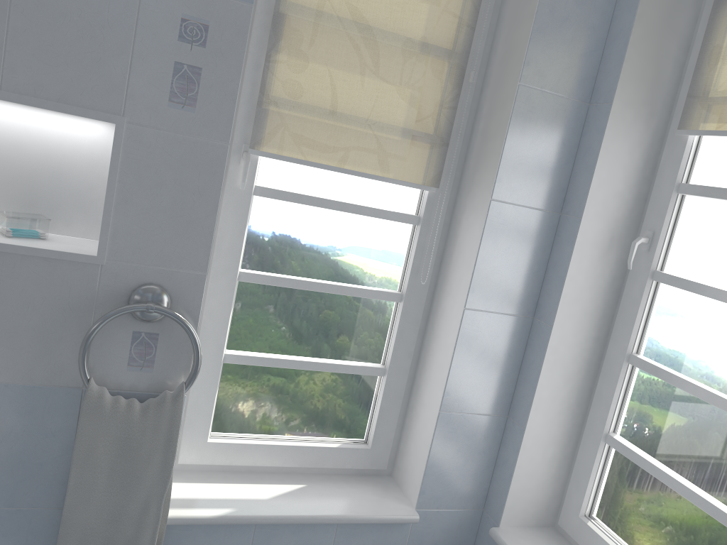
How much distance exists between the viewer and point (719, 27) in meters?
1.69

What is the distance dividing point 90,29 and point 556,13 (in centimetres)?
122

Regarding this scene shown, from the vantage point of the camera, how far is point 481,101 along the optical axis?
196 centimetres

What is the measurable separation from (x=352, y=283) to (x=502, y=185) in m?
0.54

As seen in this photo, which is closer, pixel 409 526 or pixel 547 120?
pixel 547 120

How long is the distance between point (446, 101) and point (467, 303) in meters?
0.61

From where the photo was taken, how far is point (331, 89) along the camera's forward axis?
1.78m

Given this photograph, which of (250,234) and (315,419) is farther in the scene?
(315,419)

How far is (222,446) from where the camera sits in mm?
1934

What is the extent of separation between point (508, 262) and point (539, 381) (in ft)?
1.23

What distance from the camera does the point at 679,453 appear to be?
5.46 feet

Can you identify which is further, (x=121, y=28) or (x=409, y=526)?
(x=409, y=526)

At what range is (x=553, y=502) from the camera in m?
2.05

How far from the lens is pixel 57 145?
63.3 inches

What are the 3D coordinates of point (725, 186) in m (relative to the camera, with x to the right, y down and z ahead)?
(0.95, -0.23, 1.65)

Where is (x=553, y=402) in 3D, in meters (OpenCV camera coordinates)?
(0.59, 0.40, 1.95)

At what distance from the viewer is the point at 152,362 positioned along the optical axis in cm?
162

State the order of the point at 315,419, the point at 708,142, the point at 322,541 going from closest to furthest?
the point at 708,142 → the point at 322,541 → the point at 315,419

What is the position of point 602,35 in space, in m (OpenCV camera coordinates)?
(0.70, -0.69, 1.83)

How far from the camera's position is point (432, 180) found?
1947mm

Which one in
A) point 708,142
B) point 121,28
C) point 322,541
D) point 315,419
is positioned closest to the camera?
point 121,28

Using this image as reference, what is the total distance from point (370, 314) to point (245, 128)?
0.69m

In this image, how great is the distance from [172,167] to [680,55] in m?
1.46
